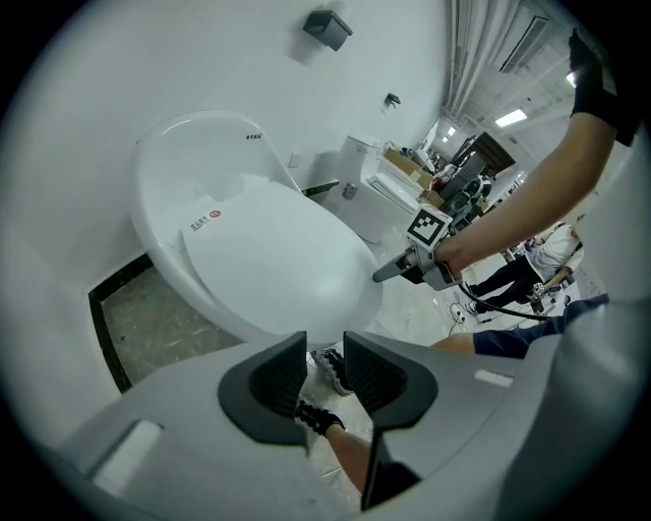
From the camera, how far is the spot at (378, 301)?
32.7 cm.
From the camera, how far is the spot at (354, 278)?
33.3 cm.
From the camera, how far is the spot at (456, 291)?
137.6 cm.
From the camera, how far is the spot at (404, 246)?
144.8 cm.
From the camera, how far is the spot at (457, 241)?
22.0 cm.
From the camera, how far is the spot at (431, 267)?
25.6 cm.
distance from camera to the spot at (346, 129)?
99.8 cm.
